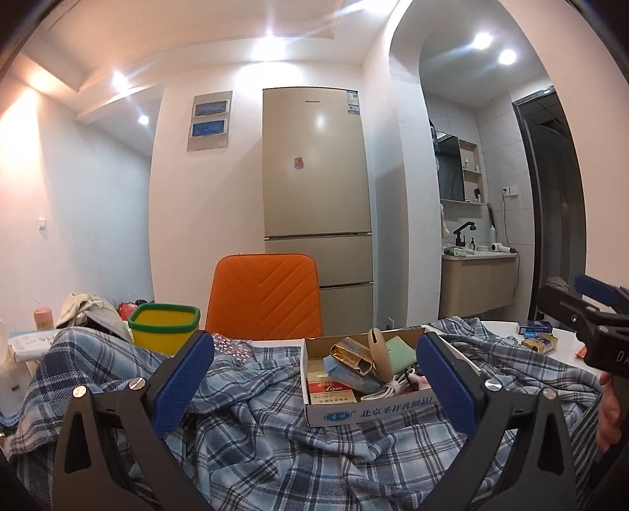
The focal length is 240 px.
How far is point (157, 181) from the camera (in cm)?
143.9
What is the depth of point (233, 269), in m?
0.741
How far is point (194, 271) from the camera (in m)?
1.547
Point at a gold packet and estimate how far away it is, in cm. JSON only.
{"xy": [348, 350], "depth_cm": 28.9}
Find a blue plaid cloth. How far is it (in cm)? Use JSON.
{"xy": [243, 440], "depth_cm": 20.6}
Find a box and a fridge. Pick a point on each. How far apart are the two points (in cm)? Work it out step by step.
Box: at (339, 414), depth ≈ 23.4 cm
Fridge: at (315, 185), depth ≈ 109.9 cm
Gap in the image plane ≈ 53.5 cm
Depth gap = 109.9 - 23.4 = 86.5 cm
Straight-line distance = √(gap in the image plane² + depth gap²) = √(53.5² + 86.5²) = 101.7 cm
